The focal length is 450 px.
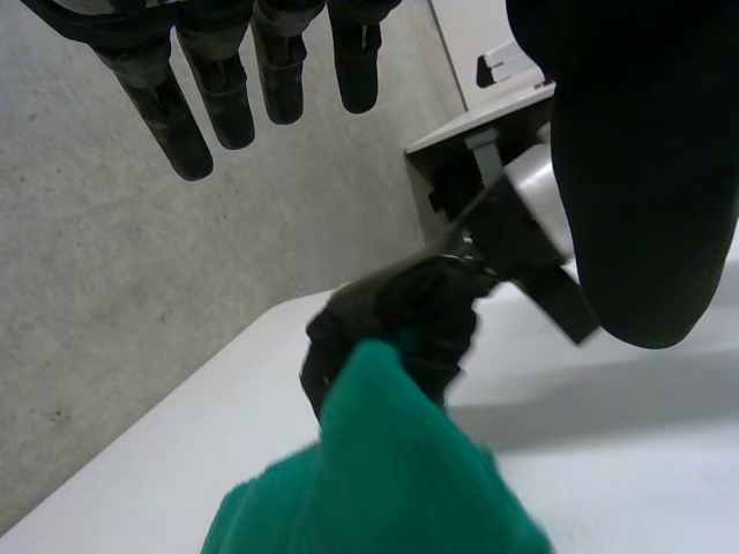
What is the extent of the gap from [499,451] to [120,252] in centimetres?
63.7

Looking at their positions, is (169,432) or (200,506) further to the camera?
(169,432)

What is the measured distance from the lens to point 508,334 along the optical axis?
1.489 feet

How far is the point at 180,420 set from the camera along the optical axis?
59.7 centimetres

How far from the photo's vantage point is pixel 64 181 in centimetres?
65.1

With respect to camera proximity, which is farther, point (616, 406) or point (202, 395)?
point (202, 395)

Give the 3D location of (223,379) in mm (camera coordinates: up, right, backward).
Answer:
(-147, -220, -675)

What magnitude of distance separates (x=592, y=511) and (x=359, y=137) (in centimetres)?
133.9

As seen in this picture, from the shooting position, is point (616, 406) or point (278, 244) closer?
point (616, 406)

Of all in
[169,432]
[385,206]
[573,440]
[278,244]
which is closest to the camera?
[573,440]

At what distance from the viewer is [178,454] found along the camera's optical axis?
0.51 metres

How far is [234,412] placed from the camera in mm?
546

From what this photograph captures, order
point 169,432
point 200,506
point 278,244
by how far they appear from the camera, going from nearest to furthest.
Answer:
point 200,506
point 169,432
point 278,244

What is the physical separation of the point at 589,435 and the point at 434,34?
2.54 metres

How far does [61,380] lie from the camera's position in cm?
59.6

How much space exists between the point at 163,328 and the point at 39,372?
0.609 feet

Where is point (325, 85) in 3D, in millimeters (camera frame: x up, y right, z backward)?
(573, -134, -1327)

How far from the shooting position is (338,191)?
4.197 feet

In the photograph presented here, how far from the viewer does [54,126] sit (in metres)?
0.66

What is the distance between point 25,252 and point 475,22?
223.3cm

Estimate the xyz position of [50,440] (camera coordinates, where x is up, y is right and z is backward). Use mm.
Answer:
(-203, -408, -571)

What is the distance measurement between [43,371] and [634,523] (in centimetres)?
65.9

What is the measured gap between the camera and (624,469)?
0.869 feet
